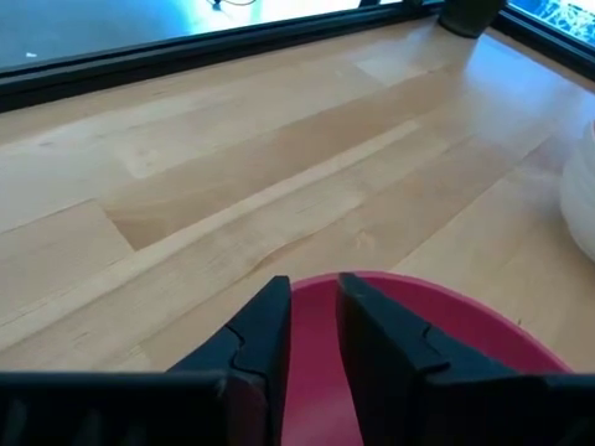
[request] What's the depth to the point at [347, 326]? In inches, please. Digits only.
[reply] 3.4
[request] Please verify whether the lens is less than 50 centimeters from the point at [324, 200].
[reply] yes
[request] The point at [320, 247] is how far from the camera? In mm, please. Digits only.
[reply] 256
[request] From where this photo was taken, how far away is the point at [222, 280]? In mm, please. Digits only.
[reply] 221
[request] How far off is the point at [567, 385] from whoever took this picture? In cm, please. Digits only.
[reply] 3.6
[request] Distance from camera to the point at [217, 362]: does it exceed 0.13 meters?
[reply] no
